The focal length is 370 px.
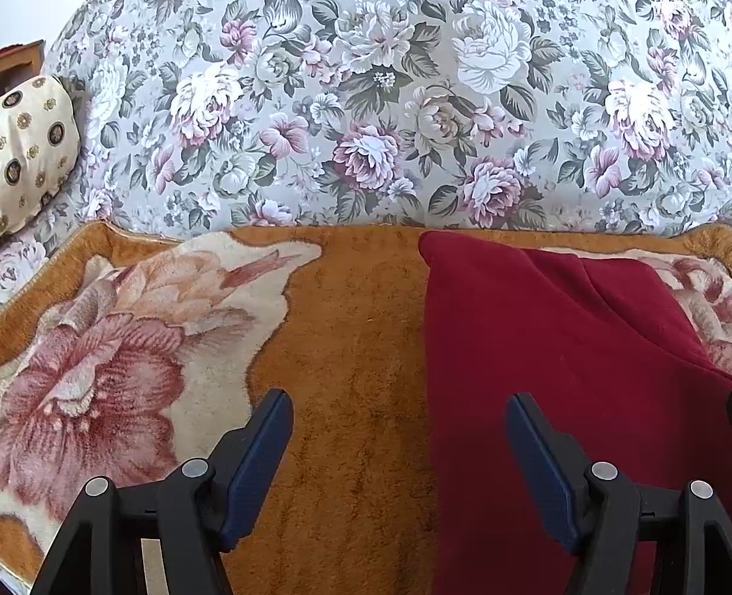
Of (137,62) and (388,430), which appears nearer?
(388,430)

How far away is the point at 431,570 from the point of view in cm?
14.8

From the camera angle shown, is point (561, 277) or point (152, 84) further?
point (152, 84)

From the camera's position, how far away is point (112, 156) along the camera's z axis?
45.3 cm

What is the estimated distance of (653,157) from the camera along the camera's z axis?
0.355m

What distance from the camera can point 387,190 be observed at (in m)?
0.432

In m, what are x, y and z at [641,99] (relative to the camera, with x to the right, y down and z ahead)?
(0.369, -0.280, 0.342)

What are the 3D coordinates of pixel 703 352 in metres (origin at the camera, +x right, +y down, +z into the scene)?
(0.192, 0.030, 0.141)

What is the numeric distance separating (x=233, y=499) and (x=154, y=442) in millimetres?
200

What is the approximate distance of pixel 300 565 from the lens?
0.156 meters

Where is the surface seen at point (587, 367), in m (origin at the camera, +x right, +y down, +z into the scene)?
(0.116, 0.037, 0.166)

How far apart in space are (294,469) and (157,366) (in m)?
0.160

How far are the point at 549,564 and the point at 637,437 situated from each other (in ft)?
0.241

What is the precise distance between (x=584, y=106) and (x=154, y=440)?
0.572m

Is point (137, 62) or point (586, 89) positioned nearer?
point (586, 89)

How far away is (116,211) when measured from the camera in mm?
479

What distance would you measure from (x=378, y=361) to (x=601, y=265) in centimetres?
18.5

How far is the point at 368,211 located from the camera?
0.448 m

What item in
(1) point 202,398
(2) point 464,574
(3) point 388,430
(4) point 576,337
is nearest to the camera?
(2) point 464,574

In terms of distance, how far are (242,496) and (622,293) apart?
242 millimetres

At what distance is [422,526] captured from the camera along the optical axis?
0.168 m

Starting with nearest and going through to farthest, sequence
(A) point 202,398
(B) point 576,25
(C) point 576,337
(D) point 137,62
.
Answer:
(C) point 576,337, (A) point 202,398, (B) point 576,25, (D) point 137,62

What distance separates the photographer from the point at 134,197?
0.469 meters
